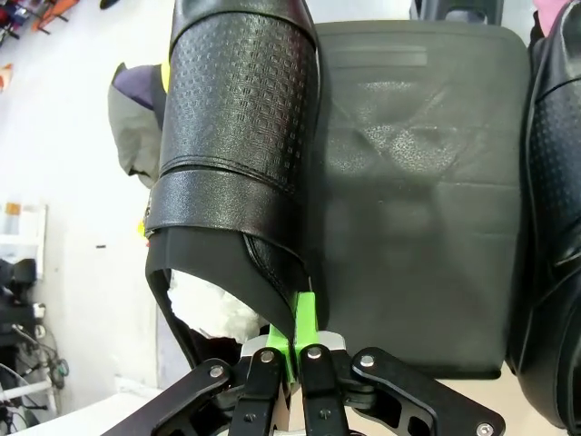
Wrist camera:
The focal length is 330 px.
Prompt: What distance is the stand at pixel (418, 181) from the camera at? Measure in metres.
Response: ~0.200 metres.

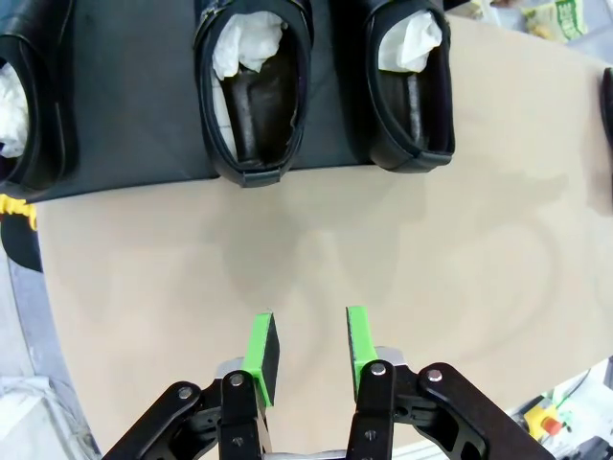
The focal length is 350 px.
Prompt: What distance is the stand at pixel (134, 104) from the camera at? Measure in metres.
Response: ~0.265 metres.

